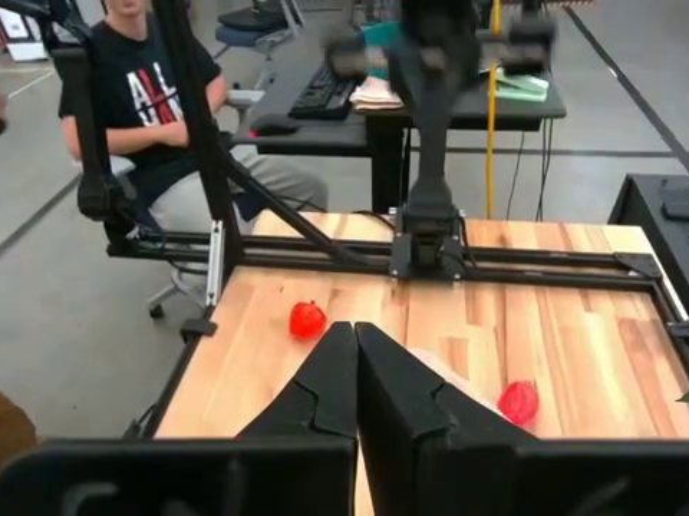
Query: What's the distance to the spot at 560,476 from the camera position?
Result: approximately 0.04 m
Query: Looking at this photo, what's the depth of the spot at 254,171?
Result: approximately 1.47 m
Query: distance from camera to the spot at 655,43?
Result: approximately 4.15 m
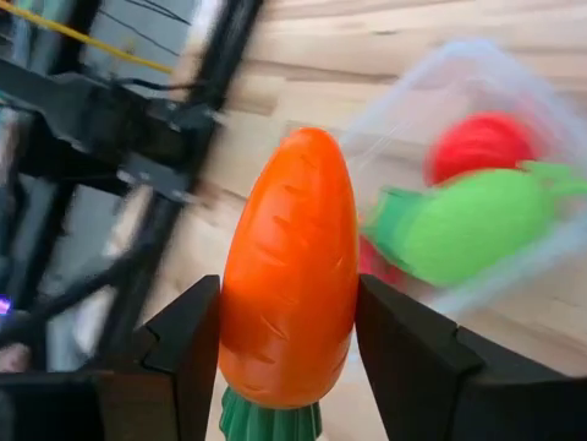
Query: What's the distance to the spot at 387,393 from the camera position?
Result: approximately 0.09 m
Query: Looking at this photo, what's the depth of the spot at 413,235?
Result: approximately 0.21 m
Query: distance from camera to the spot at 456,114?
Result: approximately 0.30 m
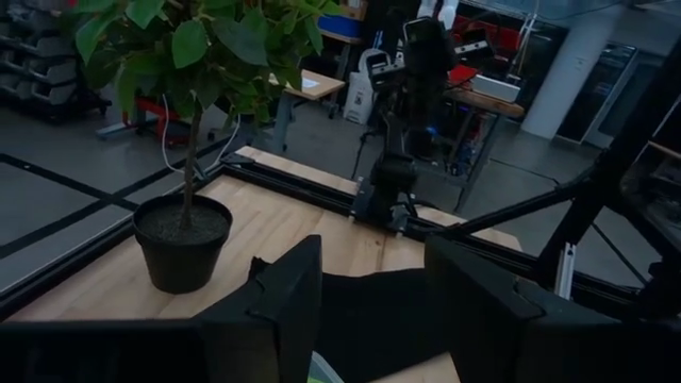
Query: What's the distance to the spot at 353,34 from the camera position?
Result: approximately 4.74 m
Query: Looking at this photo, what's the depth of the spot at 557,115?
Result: approximately 5.22 m
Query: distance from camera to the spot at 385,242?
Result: approximately 0.71 m
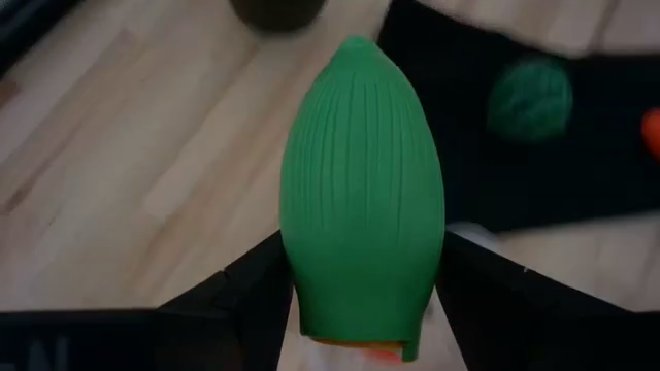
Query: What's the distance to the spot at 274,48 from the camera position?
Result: approximately 0.27 m
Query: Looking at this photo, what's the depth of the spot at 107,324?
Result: approximately 0.03 m
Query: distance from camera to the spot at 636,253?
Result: approximately 0.30 m
